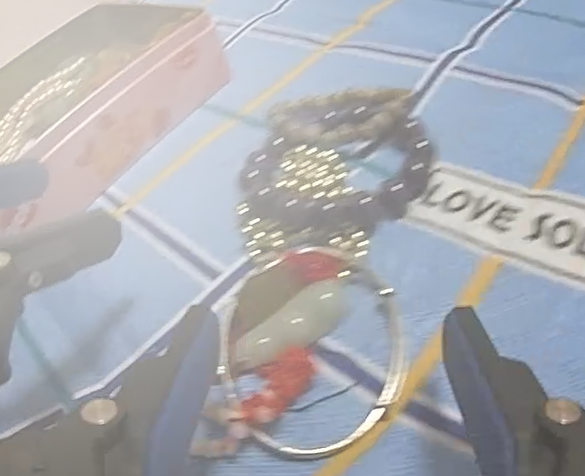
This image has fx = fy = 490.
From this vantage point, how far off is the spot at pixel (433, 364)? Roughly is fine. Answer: Looks like 14 cm.
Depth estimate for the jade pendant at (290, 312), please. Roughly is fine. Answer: About 16 cm.
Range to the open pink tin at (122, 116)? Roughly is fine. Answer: It's about 24 cm away.
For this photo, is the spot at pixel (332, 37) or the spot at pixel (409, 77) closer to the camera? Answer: The spot at pixel (409, 77) is nearer.
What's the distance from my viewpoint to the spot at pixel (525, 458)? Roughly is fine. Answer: About 7 cm from the camera.
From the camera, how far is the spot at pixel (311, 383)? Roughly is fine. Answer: 15 cm from the camera.
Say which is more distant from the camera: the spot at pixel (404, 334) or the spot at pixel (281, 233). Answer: Probably the spot at pixel (281, 233).
